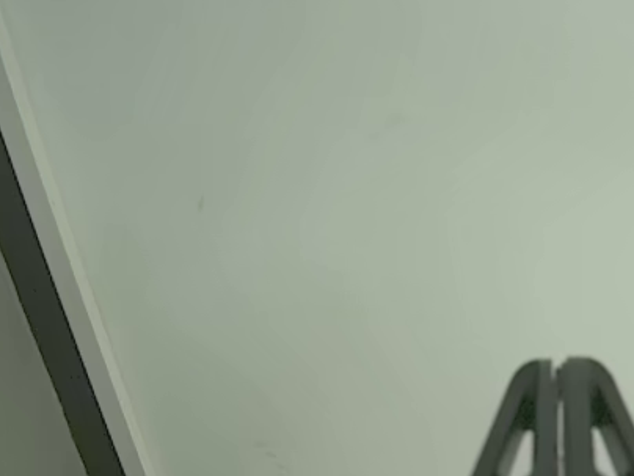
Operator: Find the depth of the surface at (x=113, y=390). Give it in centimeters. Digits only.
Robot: 83.1
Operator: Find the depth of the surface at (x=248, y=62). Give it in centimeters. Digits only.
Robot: 65.8
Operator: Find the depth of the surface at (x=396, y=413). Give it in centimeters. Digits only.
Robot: 76.7
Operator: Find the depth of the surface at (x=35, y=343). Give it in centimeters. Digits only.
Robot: 83.9
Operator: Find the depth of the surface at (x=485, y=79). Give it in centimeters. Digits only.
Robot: 60.6
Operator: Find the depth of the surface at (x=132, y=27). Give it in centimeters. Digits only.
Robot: 67.3
